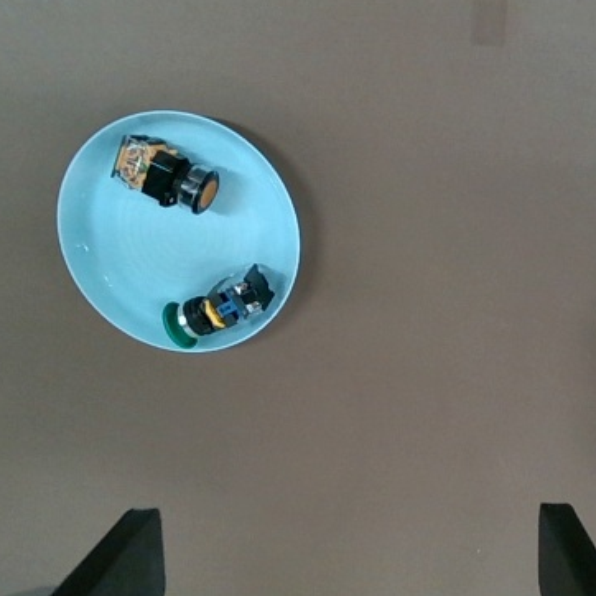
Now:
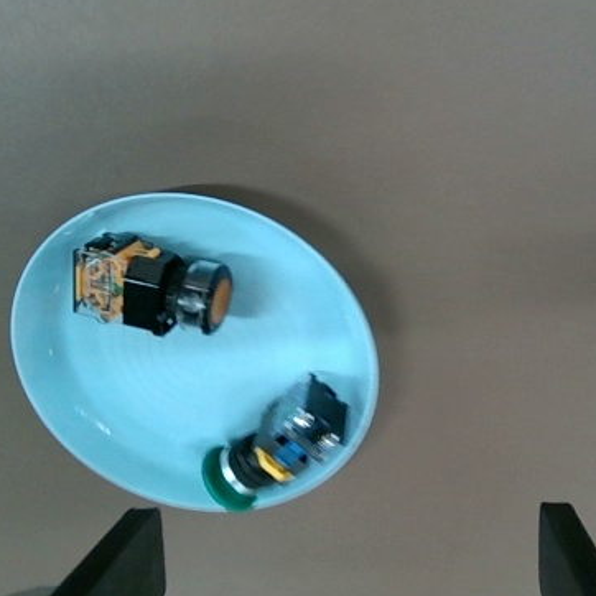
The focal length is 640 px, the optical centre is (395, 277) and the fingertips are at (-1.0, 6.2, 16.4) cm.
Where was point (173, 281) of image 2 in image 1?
[181, 171]
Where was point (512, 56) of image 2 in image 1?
[426, 84]
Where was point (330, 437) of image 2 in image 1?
[256, 304]
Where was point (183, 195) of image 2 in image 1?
[202, 118]
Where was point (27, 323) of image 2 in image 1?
[76, 178]
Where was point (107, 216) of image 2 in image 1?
[148, 123]
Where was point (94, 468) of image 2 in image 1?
[88, 299]
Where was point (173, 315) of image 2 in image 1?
[175, 194]
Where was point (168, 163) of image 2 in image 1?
[197, 99]
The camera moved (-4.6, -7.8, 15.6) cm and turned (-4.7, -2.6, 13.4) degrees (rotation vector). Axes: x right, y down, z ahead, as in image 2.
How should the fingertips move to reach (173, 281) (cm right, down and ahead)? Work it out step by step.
In image 1: (181, 171)
Lens distortion: small
Without the rotation = (181, 171) rotated by (4.7, 2.6, -13.4) degrees = (185, 168)
Shift in y = 168 - 281 = -113 px
Pixels from centre = 168 - 277 = -109 px
Depth = (focal length * move down - pixels from centre * move ahead) / shift = (640 * (-7.8) - (-109) * 15.6) / (-113) = (-4992 - (-1700.4)) / (-113) = -3291.6 / (-113) = 29.1 cm
Right of the camera = (x - centre x) * depth / focal length = (173 - 395) * 29.1 / 640 = -10.1 cm
Down from the camera = (y - centre y) * depth / focal length = (281 - 277) * 29.1 / 640 = 0.2 cm
Offset = (right, down, depth) - fingertips = (-10.1, 0.2, 29.1) - (-1.0, 6.2, 16.4) = (-9.1, -6.0, 12.7) cm
Would the fingertips close on that exact spot? no
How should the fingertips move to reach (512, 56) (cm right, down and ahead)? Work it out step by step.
In image 1: (426, 84)
Lens distortion: small
Without the rotation = (426, 84) rotated by (4.7, 2.6, -13.4) degrees = (403, 20)
Shift in x = 403 - 512 = -109 px
Pixels from centre = 403 - 395 = 8 px
Depth = (focal length * move right - pixels from centre * move ahead) / shift = (640 * (-4.6) - 8 * 15.6) / (-109) = (-2944 - 124.8) / (-109) = -3068.8 / (-109) = 28.2 cm
Right of the camera = (x - centre x) * depth / focal length = (512 - 395) * 28.2 / 640 = 5.2 cm
Down from the camera = (y - centre y) * depth / focal length = (56 - 277) * 28.2 / 640 = -9.7 cm
Offset = (right, down, depth) - fingertips = (5.2, -9.7, 28.2) - (-1.0, 6.2, 16.4) = (6.2, -15.9, 11.8) cm
Would the fingertips close on that exact spot? no
